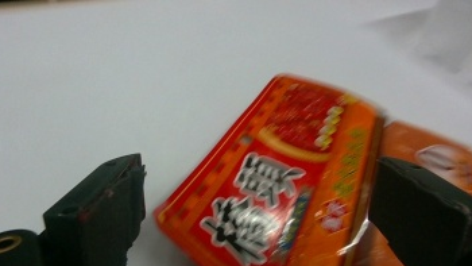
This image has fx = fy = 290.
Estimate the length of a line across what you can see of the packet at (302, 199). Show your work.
True span ≈ 8.8 cm
Opposite edges: (227, 133), (347, 240)
Span in pixels = √((347 - 227)² + (240 - 133)²) = 161 px
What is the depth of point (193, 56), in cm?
24.2
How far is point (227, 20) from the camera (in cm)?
28.9
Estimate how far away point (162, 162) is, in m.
0.168
